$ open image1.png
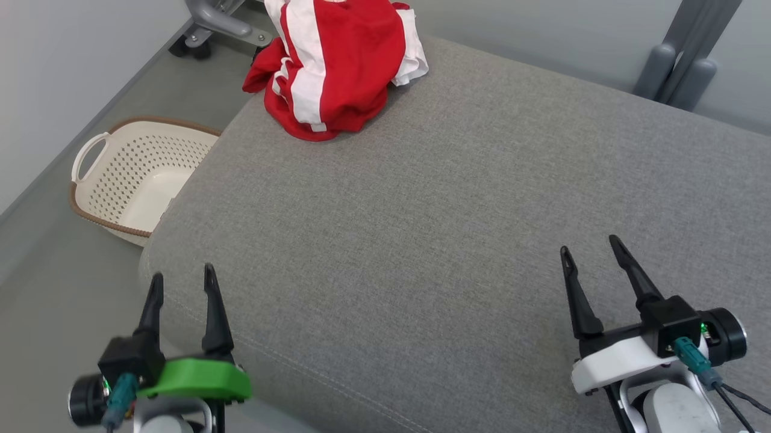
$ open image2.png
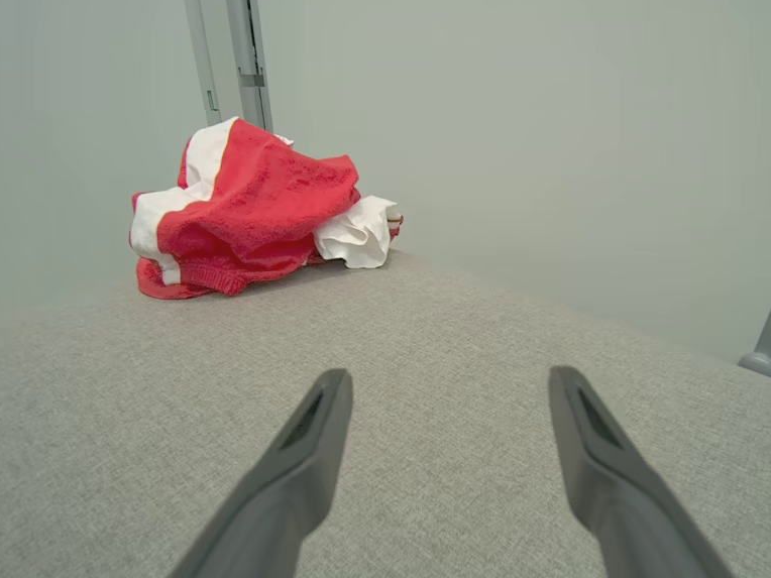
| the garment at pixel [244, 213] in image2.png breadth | 8.0in |
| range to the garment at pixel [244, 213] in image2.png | 15.4in |
